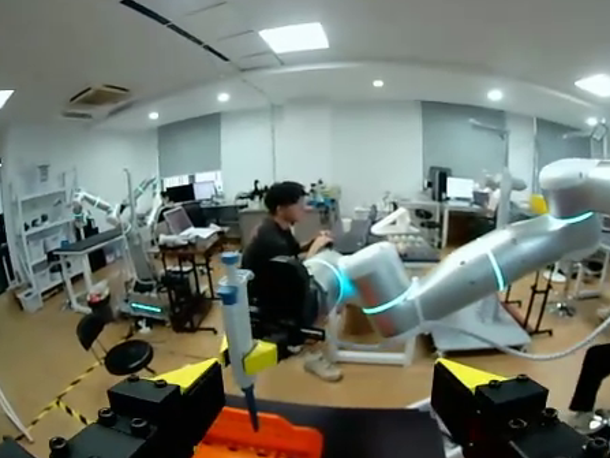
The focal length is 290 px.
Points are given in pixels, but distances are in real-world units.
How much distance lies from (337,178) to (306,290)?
4788mm

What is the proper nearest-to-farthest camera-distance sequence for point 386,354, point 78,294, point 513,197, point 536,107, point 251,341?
point 251,341
point 386,354
point 78,294
point 536,107
point 513,197

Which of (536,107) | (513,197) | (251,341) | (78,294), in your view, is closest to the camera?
(251,341)

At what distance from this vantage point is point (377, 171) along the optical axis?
4.886 meters

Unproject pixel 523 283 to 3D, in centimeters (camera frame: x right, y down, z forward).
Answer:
(264.0, 60.3, 274.5)

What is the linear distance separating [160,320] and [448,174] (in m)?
4.772

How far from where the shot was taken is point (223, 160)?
17.774ft

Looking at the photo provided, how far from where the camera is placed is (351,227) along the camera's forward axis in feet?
7.486

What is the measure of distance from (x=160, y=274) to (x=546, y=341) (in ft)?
11.933

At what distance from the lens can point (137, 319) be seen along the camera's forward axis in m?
2.329

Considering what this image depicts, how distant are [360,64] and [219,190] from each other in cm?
359.1

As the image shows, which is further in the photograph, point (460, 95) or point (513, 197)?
point (513, 197)

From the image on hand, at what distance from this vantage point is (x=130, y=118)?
4.174 metres

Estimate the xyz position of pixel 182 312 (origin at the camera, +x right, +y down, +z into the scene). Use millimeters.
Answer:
(-1112, 720, 2360)

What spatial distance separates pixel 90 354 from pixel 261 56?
3.484m

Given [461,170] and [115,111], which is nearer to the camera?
[115,111]

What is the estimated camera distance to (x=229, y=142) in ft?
17.471

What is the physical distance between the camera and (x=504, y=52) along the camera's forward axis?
82.65 inches

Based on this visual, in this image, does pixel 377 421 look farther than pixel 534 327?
No

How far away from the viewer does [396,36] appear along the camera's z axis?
2340mm

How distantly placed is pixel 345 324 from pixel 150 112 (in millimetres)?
4573

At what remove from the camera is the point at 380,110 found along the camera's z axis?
465.3cm

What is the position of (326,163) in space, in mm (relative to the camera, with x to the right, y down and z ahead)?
(371, -1149, 4977)
